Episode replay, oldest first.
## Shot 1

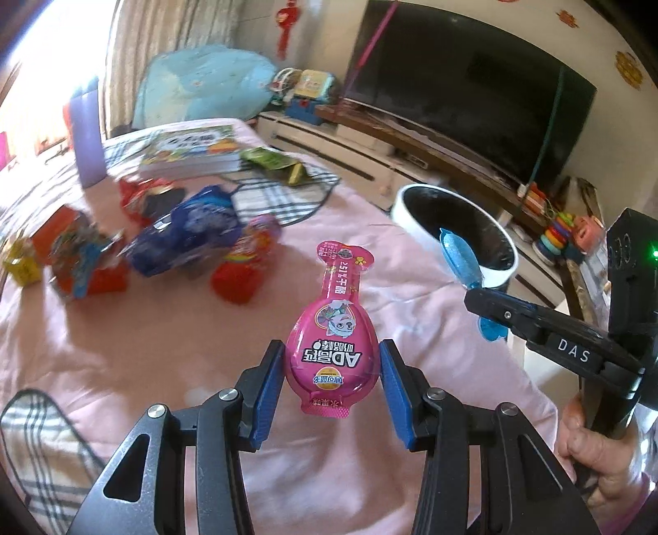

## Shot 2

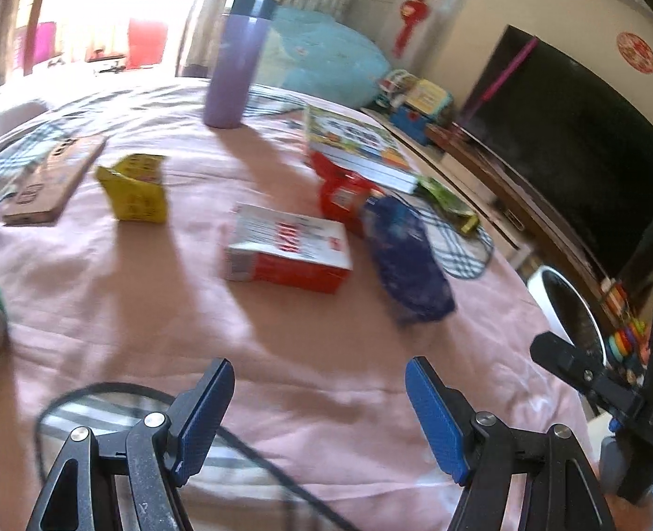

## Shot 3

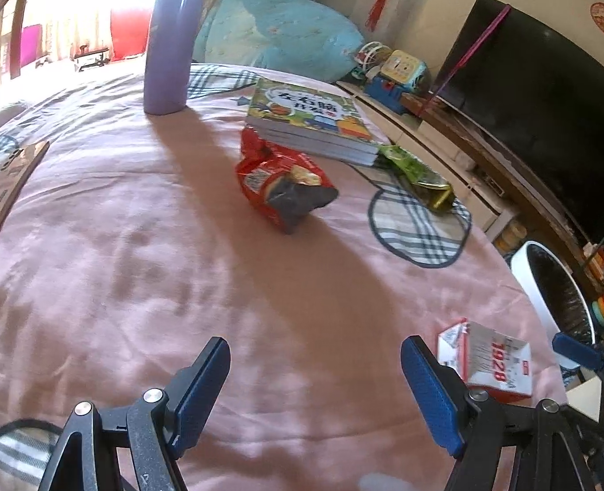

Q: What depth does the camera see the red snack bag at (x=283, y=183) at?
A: 19 centimeters
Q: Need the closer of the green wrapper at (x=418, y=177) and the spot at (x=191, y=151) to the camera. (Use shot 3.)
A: The spot at (x=191, y=151)
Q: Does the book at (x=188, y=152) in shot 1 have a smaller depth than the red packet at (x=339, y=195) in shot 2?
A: No
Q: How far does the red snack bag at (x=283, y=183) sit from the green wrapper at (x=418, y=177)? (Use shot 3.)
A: 21 centimeters
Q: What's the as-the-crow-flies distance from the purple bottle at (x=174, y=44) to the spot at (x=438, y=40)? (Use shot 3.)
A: 150 centimeters
